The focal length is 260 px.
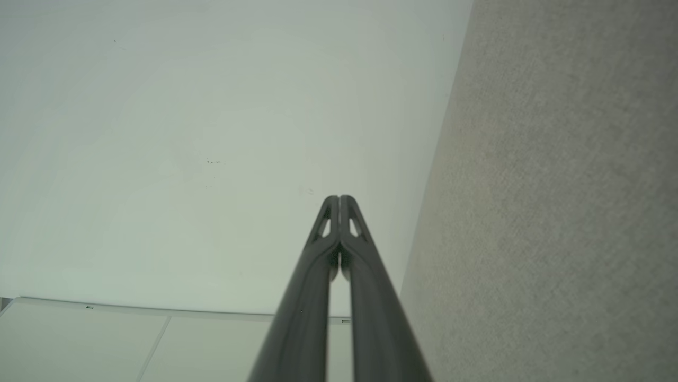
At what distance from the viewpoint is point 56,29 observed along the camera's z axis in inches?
16.45

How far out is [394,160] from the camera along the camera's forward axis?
1.825 ft
